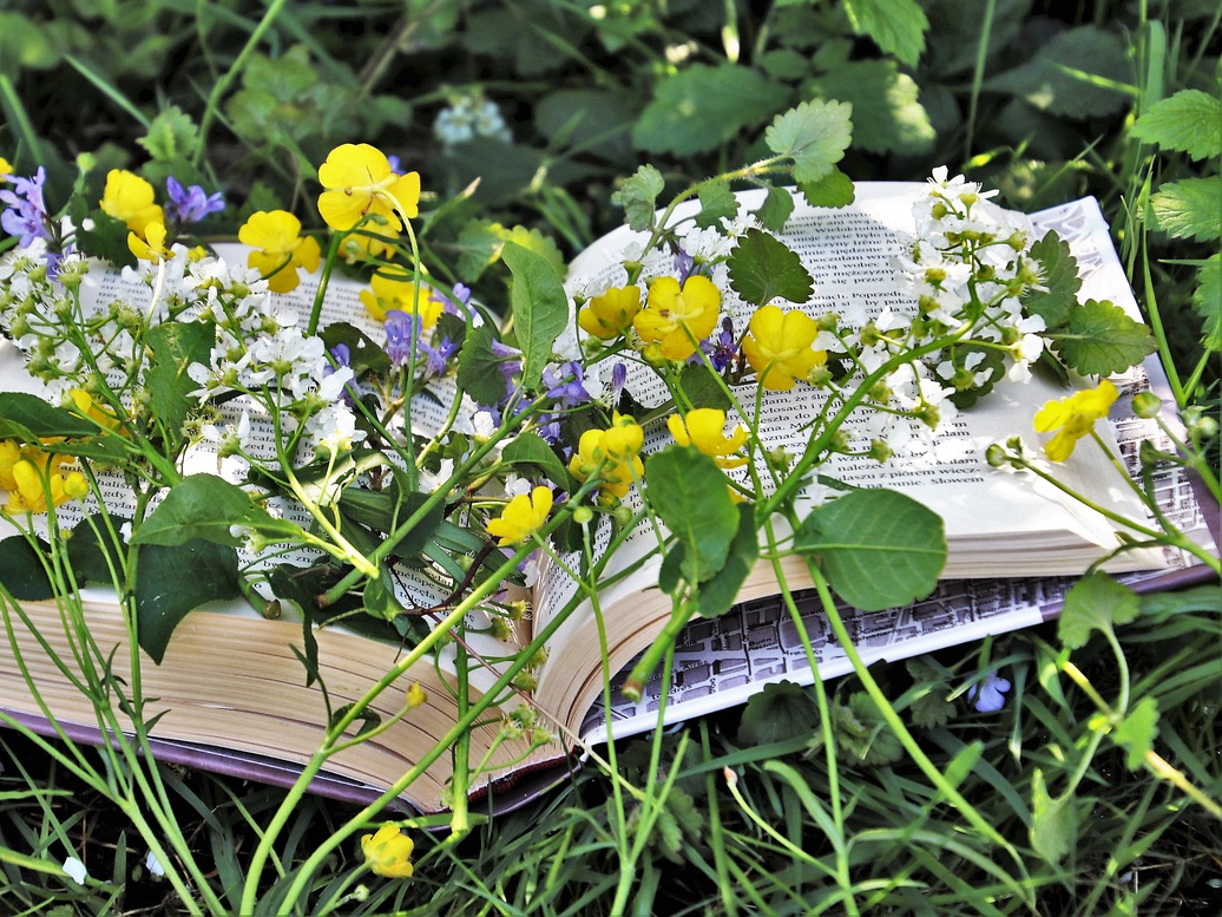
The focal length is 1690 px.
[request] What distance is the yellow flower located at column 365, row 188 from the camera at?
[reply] approximately 35.8 cm
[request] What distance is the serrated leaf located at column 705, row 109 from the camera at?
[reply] approximately 47.5 cm
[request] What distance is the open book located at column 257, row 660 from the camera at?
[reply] approximately 36.2 cm
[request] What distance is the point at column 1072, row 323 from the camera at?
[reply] approximately 36.3 cm
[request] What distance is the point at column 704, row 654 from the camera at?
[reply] approximately 36.5 cm
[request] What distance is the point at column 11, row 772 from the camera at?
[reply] approximately 39.1 cm
